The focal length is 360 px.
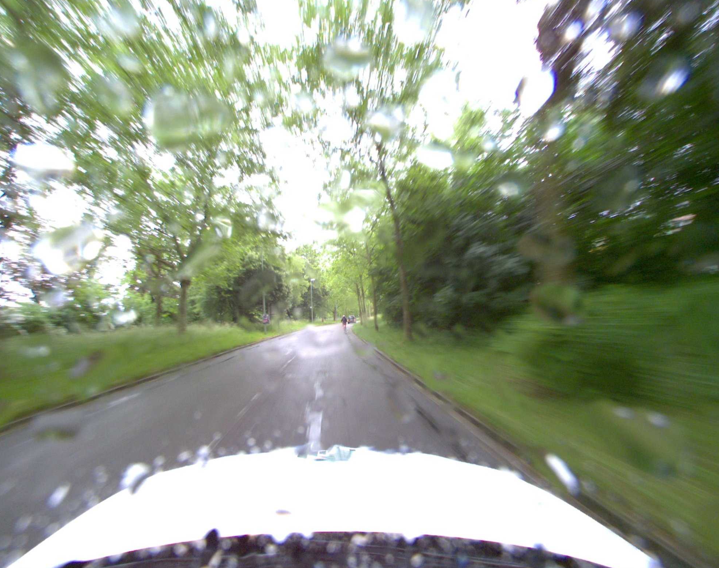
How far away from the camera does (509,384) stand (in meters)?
6.88

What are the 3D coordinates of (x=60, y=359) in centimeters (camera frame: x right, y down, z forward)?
(-973, 241, 1042)

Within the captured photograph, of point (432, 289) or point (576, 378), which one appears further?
point (432, 289)

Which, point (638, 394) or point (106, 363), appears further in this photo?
point (106, 363)

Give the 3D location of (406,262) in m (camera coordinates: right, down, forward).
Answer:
(2.39, -1.06, 19.49)

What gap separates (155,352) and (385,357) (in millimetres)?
10115

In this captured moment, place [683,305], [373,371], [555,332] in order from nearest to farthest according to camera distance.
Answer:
[555,332] → [683,305] → [373,371]

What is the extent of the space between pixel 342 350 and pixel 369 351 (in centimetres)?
131

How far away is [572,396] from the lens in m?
5.29

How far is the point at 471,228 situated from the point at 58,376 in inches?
549

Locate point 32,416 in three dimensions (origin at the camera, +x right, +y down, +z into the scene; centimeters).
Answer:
(-555, 220, 529)

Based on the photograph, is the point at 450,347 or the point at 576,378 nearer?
the point at 576,378

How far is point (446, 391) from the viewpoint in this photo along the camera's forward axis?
262 inches

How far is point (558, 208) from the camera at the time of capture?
246 inches

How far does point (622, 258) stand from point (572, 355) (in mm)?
11874

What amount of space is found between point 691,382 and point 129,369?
11.4 m

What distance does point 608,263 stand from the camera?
48.1 feet

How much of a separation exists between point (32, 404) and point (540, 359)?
28.2 ft

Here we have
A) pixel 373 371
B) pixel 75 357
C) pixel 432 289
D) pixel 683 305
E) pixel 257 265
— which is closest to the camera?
pixel 683 305

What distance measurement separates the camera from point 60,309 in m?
29.8

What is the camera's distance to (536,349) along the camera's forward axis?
223 inches

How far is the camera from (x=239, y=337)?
82.1ft

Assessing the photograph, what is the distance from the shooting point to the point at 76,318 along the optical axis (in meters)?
28.9
